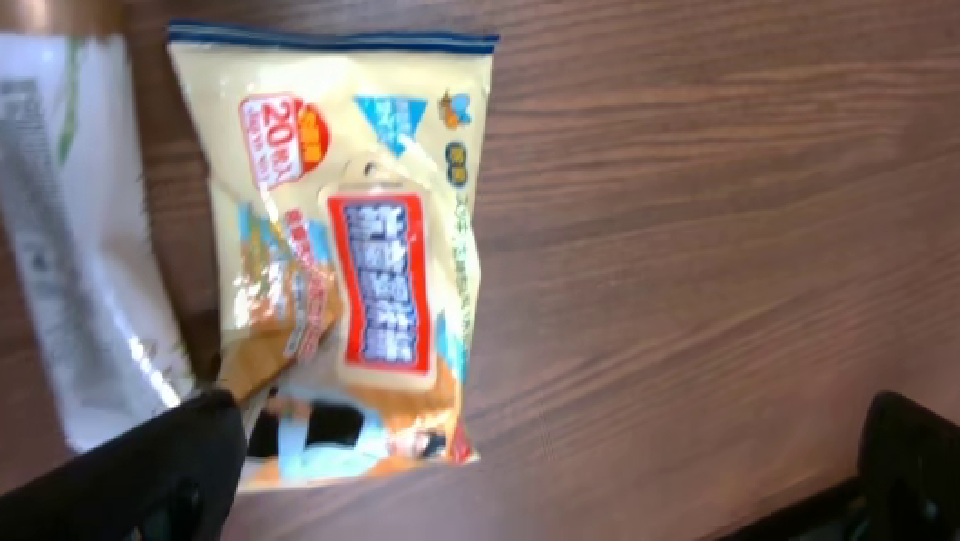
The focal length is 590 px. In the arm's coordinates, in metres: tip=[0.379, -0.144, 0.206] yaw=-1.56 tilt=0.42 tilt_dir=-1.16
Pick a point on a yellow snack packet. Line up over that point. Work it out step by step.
Yellow snack packet: at (345, 251)
Spot straight below the gripper: (380, 180)
Gap right in the image: about -0.016 m
Gap up in the image: about -0.033 m
Image right, in the arm's axes = (cos(yaw), sin(yaw)) = (cos(-1.56), sin(-1.56)) = (0.011, -1.000)
Image up, in the arm's axes = (-sin(yaw), cos(yaw)) = (1.000, 0.011)
Move = gap right * image right + gap up * image up = -0.016 * (0.011, -1.000) + (-0.033) * (1.000, 0.011) = (-0.033, 0.016) m
Target = tip + move = (0.379, -0.144) + (-0.033, 0.016) = (0.346, -0.128) m
Length of the move = sqrt((-0.033)^2 + 0.016^2) = 0.037 m
Already lined up (within 0.02 m)? 0.037 >= 0.02, so no
